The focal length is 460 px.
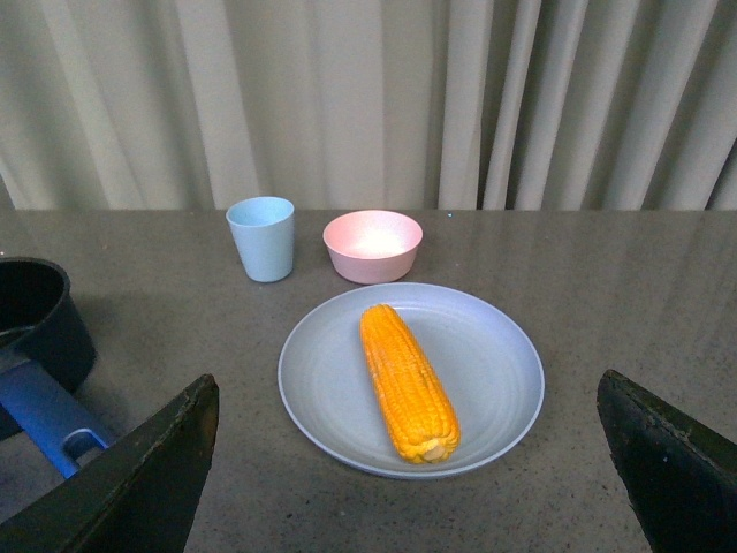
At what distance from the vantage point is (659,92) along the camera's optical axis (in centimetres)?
62.2

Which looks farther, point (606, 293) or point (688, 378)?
point (606, 293)

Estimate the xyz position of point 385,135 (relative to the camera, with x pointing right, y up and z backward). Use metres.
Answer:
(0.023, 0.209, -0.653)

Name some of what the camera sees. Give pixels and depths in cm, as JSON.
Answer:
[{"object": "corn", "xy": [405, 380], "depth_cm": 35.9}]

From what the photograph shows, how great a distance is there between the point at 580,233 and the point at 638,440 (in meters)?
0.64

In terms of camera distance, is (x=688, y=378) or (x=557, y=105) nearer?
(x=688, y=378)

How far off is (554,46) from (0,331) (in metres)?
0.72

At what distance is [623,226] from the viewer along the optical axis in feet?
2.25

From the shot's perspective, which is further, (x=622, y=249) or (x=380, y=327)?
(x=622, y=249)

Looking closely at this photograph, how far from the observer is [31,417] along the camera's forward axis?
278mm

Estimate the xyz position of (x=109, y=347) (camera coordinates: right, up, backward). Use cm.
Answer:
(-26.2, -6.6, -46.1)

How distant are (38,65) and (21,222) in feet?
0.78

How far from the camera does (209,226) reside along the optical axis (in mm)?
691

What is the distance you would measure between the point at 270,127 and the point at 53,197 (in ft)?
1.28

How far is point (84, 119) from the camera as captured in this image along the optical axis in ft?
2.15

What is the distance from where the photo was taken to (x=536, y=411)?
348 mm

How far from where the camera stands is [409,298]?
0.49 metres

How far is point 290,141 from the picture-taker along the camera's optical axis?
69.5 centimetres
